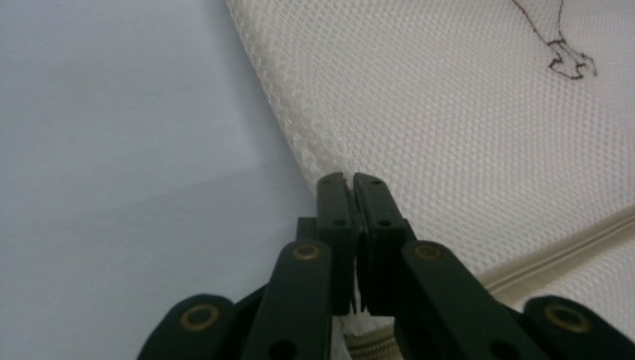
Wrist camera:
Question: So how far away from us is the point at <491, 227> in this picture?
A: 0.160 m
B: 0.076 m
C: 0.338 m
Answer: A

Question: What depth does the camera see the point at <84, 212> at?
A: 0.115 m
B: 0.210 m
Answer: A

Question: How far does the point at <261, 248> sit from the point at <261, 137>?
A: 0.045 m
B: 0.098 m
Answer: A

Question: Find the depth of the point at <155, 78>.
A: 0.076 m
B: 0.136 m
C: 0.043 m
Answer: B

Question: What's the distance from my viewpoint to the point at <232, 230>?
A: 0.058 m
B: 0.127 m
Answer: B

